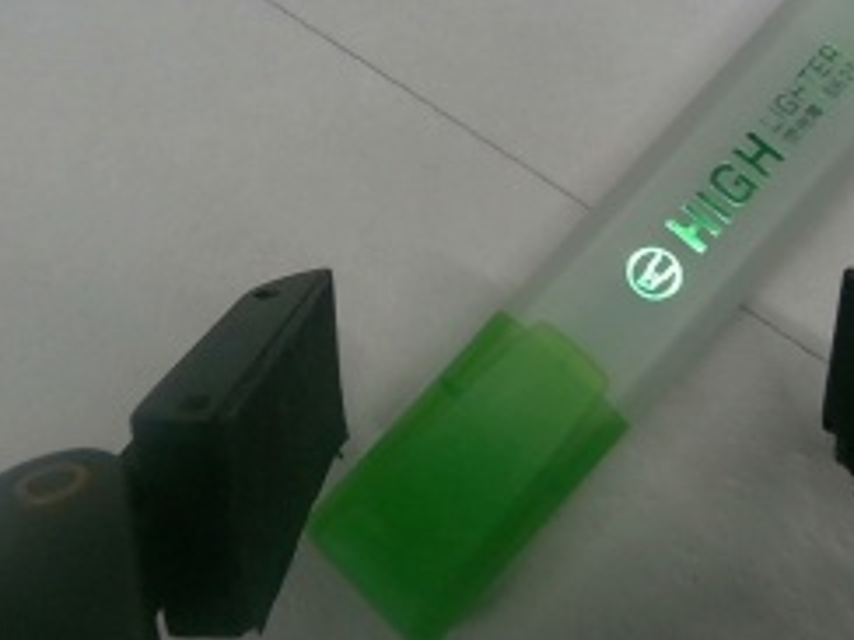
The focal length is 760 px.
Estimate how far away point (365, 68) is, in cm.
12.5
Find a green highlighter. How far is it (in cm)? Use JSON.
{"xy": [432, 512], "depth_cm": 9.3}
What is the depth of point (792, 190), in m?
0.103
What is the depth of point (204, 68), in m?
0.126
